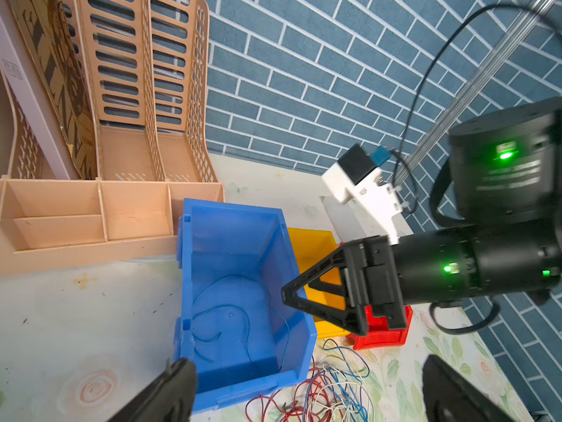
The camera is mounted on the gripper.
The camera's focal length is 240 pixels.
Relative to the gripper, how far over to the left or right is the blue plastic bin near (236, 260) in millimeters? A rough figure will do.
Left by 125 mm

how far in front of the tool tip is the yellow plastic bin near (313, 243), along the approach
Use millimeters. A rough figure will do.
350 mm

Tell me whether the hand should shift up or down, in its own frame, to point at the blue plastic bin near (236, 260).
Down

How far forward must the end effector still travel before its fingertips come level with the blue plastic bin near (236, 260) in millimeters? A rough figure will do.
284 mm

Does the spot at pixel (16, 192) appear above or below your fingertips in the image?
Above

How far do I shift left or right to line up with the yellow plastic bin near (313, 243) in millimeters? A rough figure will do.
Right by 13 mm

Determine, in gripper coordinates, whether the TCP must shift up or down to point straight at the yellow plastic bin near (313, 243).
Down

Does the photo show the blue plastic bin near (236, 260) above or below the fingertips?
Above

